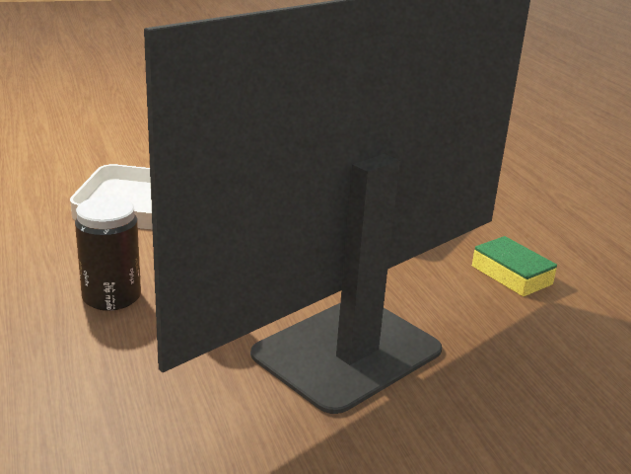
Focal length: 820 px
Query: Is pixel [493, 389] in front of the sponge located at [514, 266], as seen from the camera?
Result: Yes
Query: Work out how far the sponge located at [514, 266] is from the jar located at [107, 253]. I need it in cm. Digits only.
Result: 60.1
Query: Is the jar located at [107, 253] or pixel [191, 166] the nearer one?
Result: pixel [191, 166]
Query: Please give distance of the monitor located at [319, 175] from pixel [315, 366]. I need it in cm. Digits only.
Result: 26.9
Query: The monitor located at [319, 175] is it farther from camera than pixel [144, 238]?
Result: No
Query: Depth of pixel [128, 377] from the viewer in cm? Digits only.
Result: 101.9
